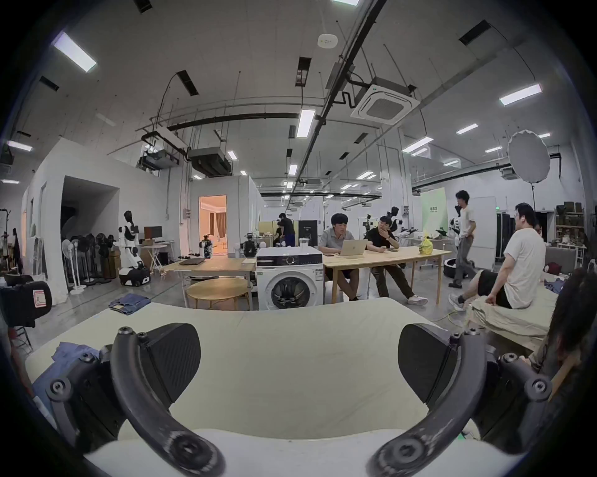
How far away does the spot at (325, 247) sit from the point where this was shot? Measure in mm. Approximately 2252 millimetres.
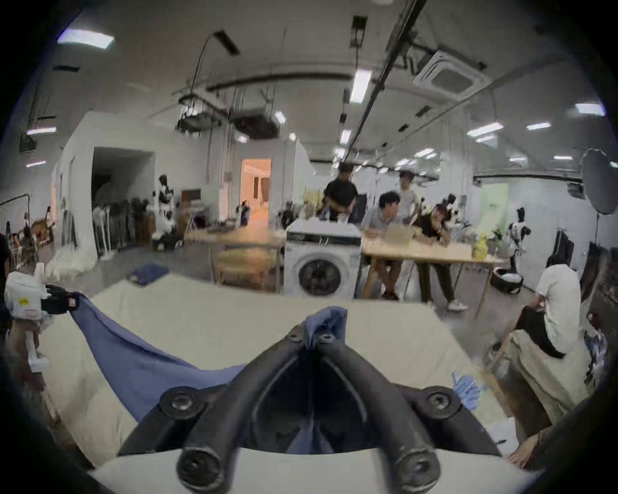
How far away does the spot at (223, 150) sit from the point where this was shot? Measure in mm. Approximately 5136 millimetres.
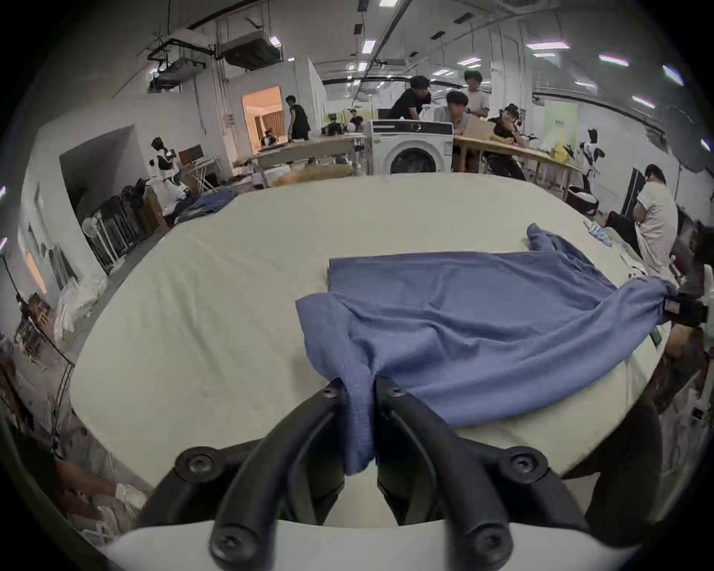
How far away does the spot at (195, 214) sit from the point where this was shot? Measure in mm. Approximately 741 millimetres.
